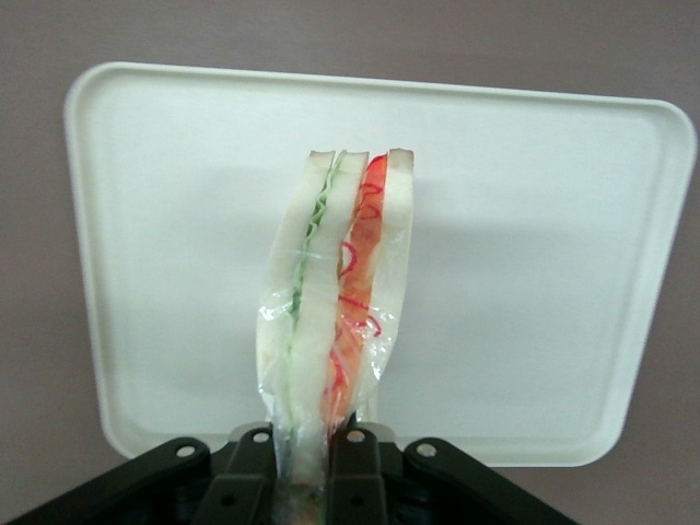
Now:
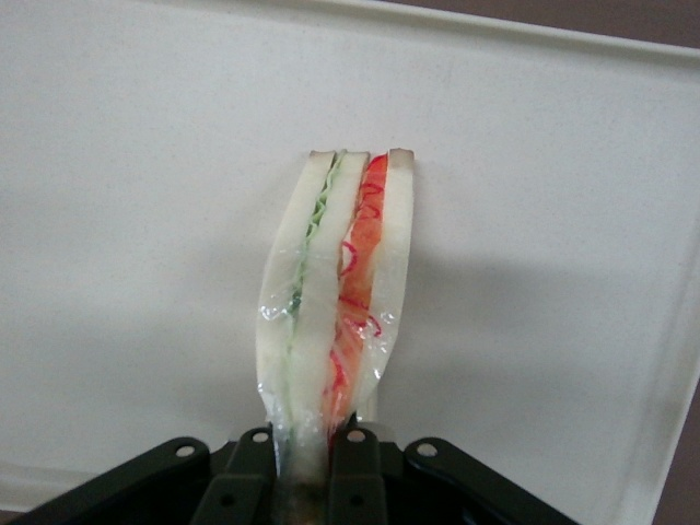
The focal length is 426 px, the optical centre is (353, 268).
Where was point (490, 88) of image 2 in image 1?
[494, 132]
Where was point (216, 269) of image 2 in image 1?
hidden
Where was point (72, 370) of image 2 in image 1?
[197, 361]
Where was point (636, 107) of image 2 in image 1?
[597, 138]
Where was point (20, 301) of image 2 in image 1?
[156, 314]
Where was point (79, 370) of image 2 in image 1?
[202, 360]
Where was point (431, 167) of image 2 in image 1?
[454, 192]
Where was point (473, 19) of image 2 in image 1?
[479, 85]
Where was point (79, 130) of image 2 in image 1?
[195, 186]
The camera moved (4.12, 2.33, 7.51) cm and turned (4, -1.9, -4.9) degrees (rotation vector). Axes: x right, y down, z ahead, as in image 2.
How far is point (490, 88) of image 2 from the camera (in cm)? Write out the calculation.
Same point in image 1: (494, 132)
Lens distortion: small
Without the rotation = (494, 132) rotated by (-4, 1.9, 4.9) degrees = (517, 176)
Disparity in y = 176 - 88 = 88 px
Pixels from centre = 176 - 268 = -92 px
Depth = (focal length * move down - pixels from centre * move ahead) / disparity = (426 * 2.33 - (-92) * 7.51) / 88 = (992.58 - (-690.92)) / 88 = 1683.5 / 88 = 19.1 cm
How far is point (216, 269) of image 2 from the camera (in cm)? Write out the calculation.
Same point in image 1: hidden, so can't triangulate
Estimated depth ~ 20.8 cm
